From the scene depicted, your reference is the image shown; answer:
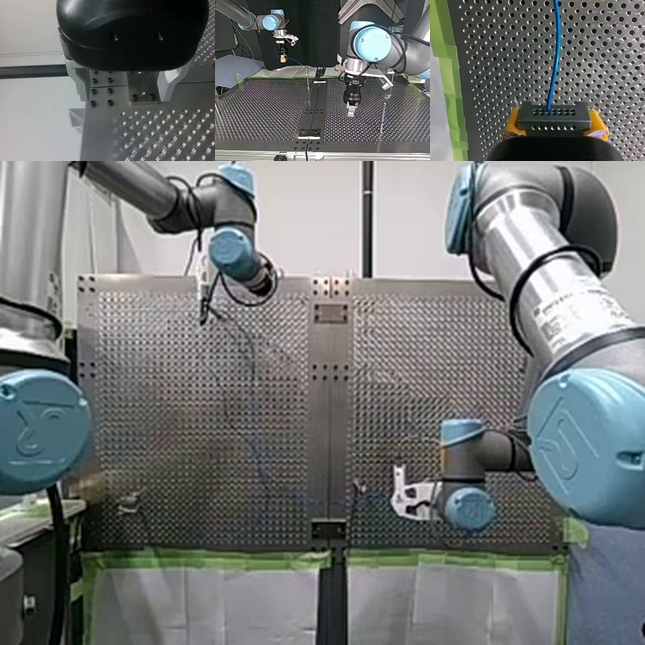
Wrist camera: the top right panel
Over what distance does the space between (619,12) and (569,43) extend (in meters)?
0.094

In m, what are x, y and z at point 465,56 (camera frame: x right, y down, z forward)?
(-0.138, -0.047, 0.402)

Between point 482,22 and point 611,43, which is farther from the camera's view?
point 482,22

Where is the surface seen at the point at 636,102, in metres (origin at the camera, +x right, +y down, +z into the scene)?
(0.186, 0.041, 0.368)

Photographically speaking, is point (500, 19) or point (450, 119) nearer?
point (500, 19)

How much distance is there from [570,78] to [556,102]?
0.204 ft

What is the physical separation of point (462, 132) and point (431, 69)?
0.160m

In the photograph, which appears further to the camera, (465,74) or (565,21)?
(465,74)

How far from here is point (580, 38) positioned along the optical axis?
0.343m

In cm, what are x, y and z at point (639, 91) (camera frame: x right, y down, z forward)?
(18.6, 2.0, 35.8)

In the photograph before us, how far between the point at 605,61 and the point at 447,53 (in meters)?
0.298

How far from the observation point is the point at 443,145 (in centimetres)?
52.2

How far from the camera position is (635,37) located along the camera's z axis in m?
0.324

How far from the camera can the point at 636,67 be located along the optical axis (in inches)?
13.78

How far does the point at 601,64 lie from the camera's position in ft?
1.179

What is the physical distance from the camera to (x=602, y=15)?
321 mm

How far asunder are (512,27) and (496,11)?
1.44 inches

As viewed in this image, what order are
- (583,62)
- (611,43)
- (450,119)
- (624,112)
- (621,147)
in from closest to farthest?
(611,43) < (583,62) < (624,112) < (621,147) < (450,119)

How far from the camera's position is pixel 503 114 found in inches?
17.35

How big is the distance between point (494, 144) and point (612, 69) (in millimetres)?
317

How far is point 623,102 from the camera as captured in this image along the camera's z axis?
0.378 metres

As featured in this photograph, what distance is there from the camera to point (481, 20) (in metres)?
0.367

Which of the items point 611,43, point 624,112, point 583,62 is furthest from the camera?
point 624,112
